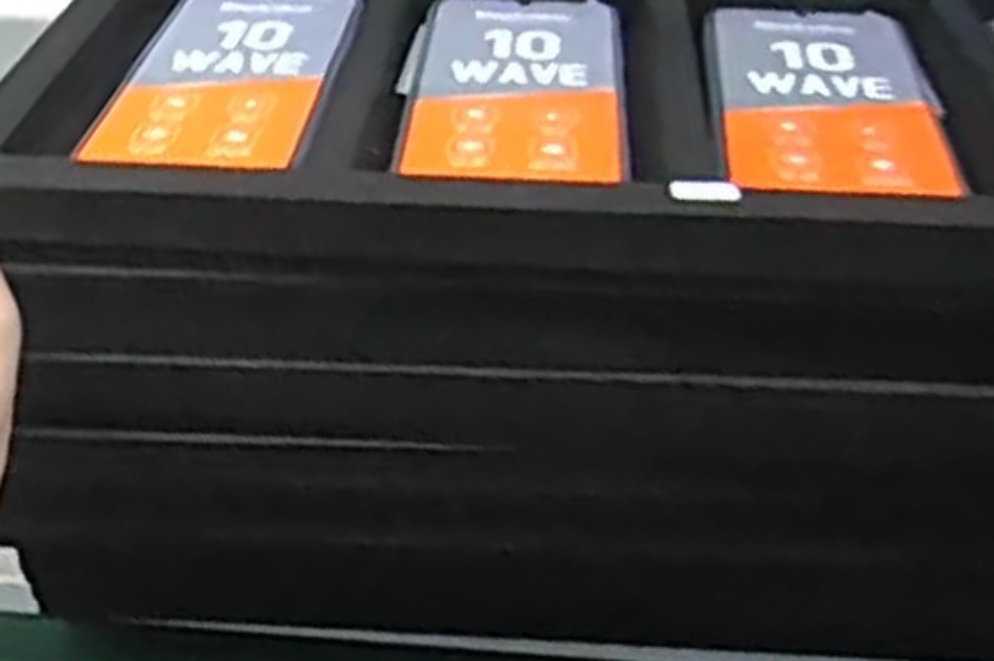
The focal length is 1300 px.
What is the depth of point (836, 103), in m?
0.477
